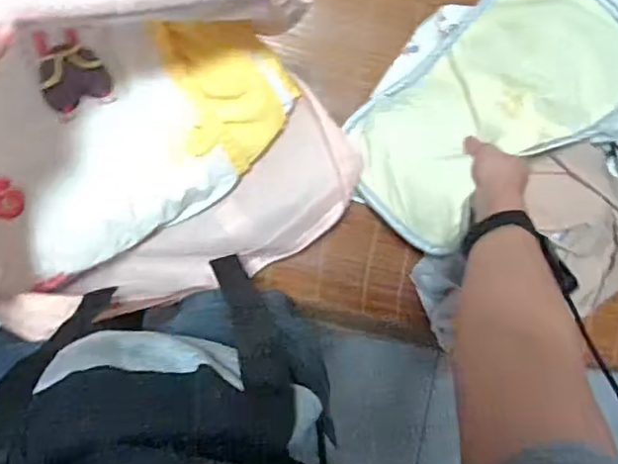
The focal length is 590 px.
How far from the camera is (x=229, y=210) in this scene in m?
0.707

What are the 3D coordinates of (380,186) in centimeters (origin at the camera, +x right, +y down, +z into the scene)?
(8.6, -5.5, 70.9)

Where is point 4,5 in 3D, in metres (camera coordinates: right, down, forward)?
(-0.193, -0.144, 0.382)

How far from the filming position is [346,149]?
0.664 meters

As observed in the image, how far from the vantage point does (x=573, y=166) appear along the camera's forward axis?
73.6 centimetres

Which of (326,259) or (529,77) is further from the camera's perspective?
(326,259)

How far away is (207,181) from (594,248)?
0.502 m

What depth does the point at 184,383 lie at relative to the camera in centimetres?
38.0

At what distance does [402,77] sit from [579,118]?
22.3cm

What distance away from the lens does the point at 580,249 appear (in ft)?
2.493

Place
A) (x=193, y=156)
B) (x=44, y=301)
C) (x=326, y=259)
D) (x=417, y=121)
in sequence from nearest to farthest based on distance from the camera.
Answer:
(x=44, y=301), (x=193, y=156), (x=417, y=121), (x=326, y=259)

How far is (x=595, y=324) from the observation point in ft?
2.593

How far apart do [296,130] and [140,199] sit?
188 mm

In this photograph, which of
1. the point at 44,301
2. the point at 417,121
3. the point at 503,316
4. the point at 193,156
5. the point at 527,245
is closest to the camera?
the point at 503,316

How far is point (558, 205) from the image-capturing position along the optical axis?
0.744 metres

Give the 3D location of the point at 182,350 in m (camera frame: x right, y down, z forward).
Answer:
(-0.084, 0.079, 0.407)

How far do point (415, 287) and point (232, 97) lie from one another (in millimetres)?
349

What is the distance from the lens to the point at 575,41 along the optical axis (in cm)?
66.1

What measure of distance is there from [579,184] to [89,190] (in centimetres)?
57.1

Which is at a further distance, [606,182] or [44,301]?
[606,182]

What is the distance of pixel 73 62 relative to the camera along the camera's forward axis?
1.970 feet

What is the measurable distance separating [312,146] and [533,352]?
0.363 m

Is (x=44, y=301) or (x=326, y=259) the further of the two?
(x=326, y=259)
